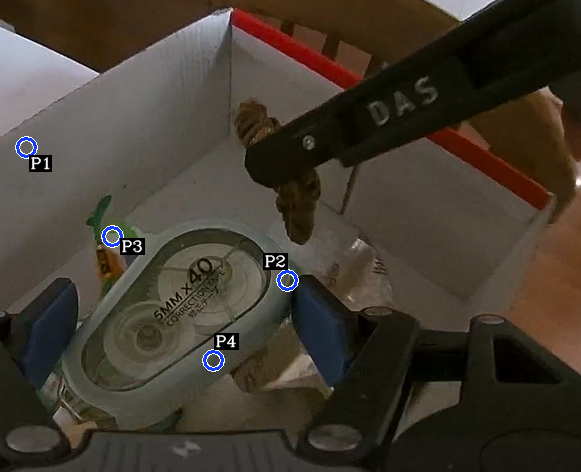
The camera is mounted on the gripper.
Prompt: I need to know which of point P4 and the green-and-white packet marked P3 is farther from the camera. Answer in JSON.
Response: {"answer": "green-and-white packet marked P3"}

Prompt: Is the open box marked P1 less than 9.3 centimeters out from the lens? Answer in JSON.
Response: {"answer": false}

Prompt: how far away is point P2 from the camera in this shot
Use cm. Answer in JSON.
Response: {"answer_cm": 14.1}

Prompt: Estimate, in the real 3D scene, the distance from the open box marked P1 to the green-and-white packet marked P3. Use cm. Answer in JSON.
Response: {"answer_cm": 6.0}

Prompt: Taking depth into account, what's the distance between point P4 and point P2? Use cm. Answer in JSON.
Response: {"answer_cm": 3.0}

